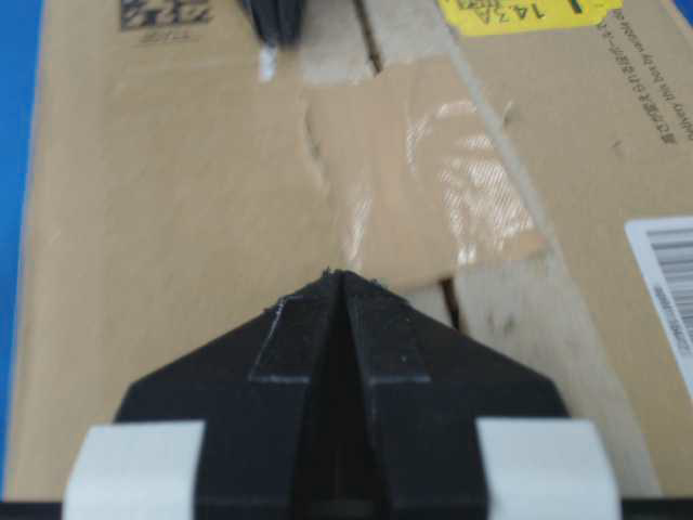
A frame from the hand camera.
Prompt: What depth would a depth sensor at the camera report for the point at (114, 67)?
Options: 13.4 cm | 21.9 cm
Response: 21.9 cm

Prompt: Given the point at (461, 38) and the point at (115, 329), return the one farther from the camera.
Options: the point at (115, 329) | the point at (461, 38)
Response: the point at (461, 38)

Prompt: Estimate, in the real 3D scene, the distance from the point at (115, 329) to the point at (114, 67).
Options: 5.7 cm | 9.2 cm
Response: 9.2 cm

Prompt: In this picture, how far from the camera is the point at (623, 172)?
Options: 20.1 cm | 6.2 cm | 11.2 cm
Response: 20.1 cm

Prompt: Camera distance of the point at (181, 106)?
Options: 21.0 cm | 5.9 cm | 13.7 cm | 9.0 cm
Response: 21.0 cm

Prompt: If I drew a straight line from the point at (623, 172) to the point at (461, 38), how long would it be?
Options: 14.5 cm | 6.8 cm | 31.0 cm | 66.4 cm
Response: 6.8 cm

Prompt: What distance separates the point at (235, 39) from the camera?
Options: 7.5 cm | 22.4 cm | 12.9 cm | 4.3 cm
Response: 22.4 cm

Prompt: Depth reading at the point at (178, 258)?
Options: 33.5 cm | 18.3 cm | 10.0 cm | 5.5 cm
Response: 18.3 cm

